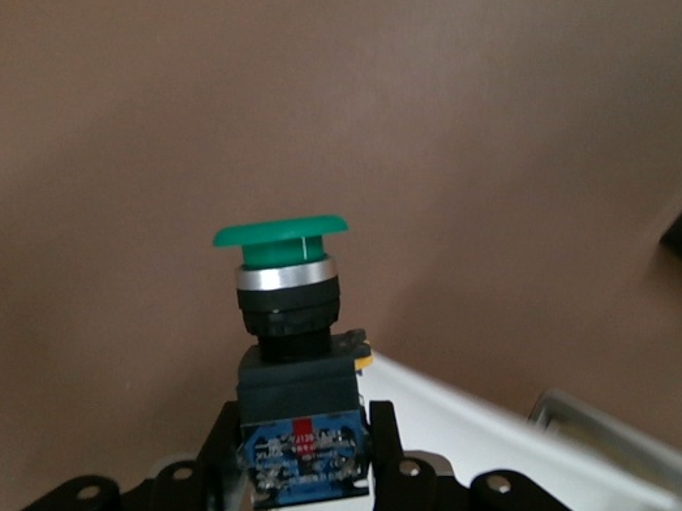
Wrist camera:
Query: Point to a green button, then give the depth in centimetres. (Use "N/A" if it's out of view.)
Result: (288, 360), 13.6cm
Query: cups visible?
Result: No.
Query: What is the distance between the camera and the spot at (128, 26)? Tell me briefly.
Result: Depth: 34.3cm.
